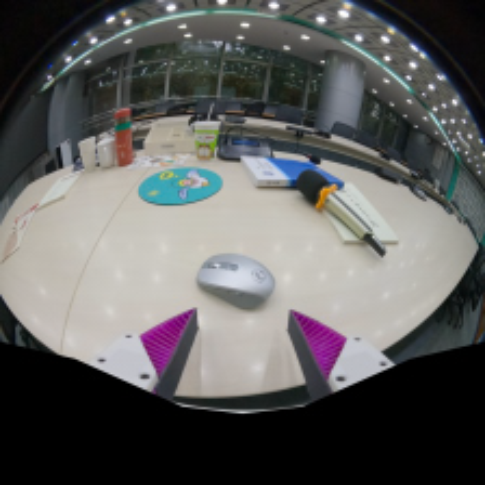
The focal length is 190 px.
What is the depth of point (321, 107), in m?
3.05
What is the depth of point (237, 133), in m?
1.53
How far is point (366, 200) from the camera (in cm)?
49.6
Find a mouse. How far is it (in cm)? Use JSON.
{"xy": [239, 280], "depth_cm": 21.8}
